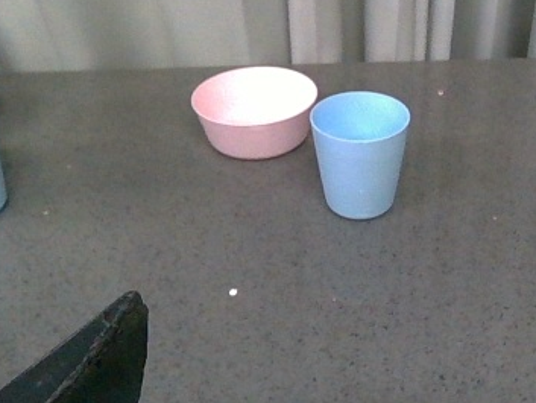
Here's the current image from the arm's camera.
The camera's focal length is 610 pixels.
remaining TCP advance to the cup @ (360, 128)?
0.378 metres along the approach axis.
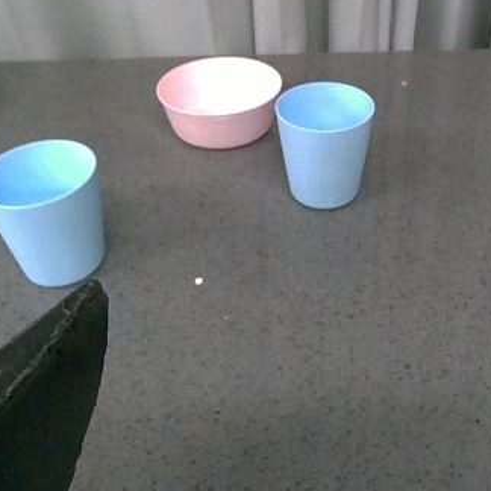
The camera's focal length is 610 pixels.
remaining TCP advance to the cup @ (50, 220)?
0.236 metres along the approach axis.
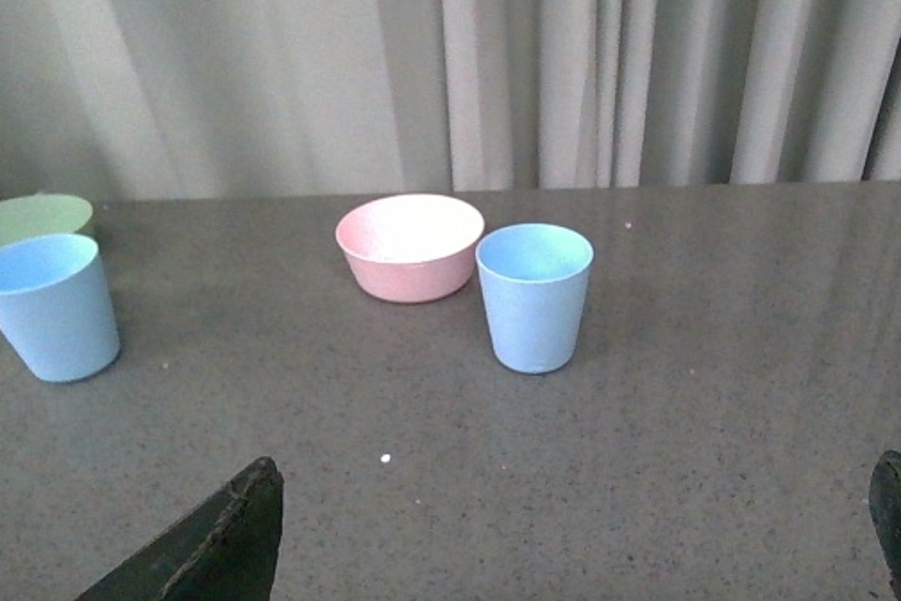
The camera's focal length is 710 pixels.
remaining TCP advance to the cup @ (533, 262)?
0.380 metres along the approach axis.
